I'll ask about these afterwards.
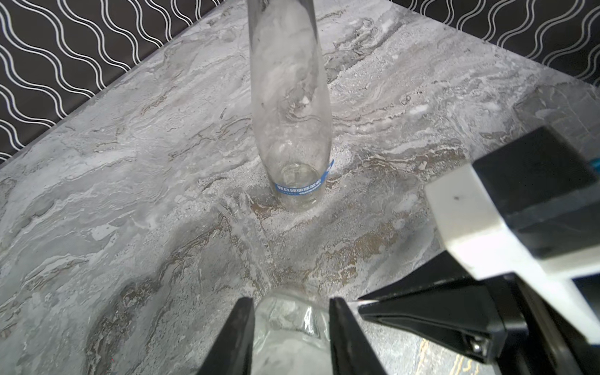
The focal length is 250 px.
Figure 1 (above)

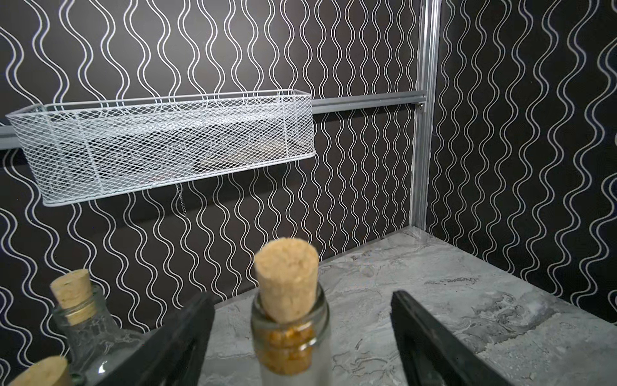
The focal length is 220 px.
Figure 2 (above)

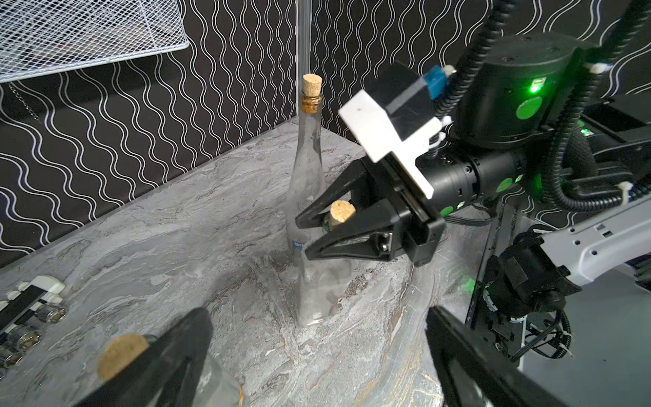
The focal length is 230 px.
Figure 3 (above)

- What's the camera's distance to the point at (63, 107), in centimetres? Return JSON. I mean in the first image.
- {"value_cm": 43.9}
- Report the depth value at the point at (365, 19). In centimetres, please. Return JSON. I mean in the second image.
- {"value_cm": 54.8}
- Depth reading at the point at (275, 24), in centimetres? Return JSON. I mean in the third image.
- {"value_cm": 70.0}
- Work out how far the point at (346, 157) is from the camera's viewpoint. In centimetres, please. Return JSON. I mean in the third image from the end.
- {"value_cm": 36.6}
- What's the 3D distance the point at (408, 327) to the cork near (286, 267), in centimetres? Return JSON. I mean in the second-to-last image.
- {"value_cm": 5.4}
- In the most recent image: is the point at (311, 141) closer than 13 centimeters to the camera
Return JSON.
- {"value": false}
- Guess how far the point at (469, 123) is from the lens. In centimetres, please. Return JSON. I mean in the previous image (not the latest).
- {"value_cm": 57.9}
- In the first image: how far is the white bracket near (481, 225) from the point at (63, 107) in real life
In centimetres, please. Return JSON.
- {"value_cm": 63.2}
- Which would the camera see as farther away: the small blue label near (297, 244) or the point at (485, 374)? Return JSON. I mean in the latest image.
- {"value": "small blue label near (297, 244)"}
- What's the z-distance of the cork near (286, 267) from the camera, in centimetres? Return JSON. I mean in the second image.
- {"value_cm": 6.8}
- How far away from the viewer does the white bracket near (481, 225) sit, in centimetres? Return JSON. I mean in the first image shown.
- {"value_cm": 8.2}
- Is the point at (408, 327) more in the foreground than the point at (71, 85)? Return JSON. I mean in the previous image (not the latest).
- {"value": true}
